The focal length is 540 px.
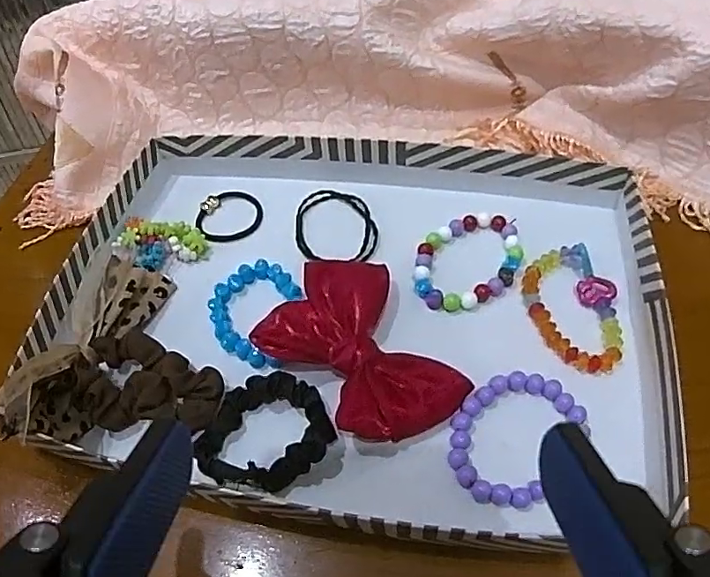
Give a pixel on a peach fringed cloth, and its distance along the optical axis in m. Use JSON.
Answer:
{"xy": [430, 16], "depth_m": 0.374}

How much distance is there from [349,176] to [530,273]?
13.8 cm

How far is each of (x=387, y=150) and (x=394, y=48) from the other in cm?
8.4

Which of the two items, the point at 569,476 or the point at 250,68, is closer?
the point at 569,476

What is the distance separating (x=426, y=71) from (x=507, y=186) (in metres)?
0.10

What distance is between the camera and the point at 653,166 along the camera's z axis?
1.139ft

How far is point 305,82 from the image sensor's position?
39.4cm

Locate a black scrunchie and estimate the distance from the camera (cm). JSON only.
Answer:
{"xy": [227, 448], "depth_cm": 25.3}

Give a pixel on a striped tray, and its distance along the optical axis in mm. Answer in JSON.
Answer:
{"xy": [386, 153], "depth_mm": 339}

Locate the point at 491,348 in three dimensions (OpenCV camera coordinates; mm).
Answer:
(71, 32, 275)

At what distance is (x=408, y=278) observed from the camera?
30.9 cm

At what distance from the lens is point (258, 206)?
0.35 metres

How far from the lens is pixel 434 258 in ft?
1.04

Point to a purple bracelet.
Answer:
(461, 439)

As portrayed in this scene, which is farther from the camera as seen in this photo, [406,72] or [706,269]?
[406,72]

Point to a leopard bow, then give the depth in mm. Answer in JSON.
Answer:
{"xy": [130, 298], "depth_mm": 296}

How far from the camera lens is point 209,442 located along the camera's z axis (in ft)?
0.81

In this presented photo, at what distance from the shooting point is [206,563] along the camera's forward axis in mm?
219

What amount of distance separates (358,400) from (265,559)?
0.280ft

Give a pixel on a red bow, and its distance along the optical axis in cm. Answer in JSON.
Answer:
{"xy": [369, 360], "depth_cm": 25.6}

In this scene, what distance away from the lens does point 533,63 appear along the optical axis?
1.189 ft

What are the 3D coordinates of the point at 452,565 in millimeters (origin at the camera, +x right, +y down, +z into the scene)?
(42, 120, 210)
